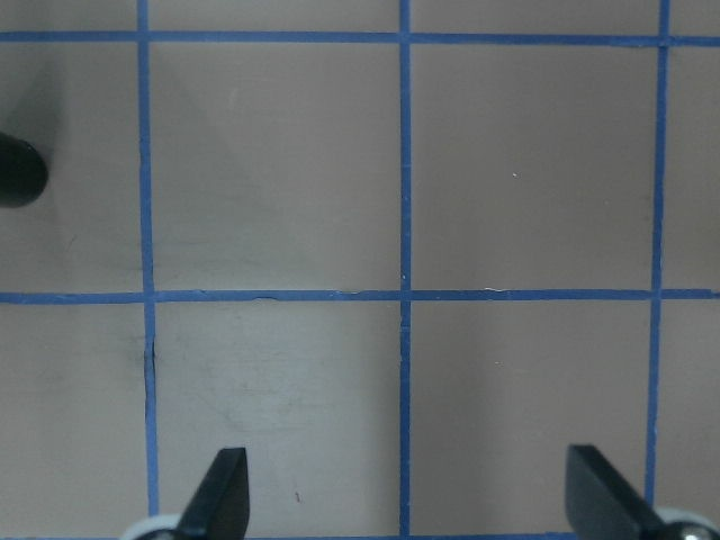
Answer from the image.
<question>I'd like the distance from the camera to pixel (457, 45).</question>
<answer>48.1 cm</answer>
<question>From this vantage point, how far off is pixel (537, 460)?</question>
<answer>50.1 cm</answer>
<question>Estimate the camera's range to pixel (210, 334).</question>
<answer>48.8 cm</answer>
<question>Camera distance of pixel (533, 362)?</question>
<answer>49.6 cm</answer>
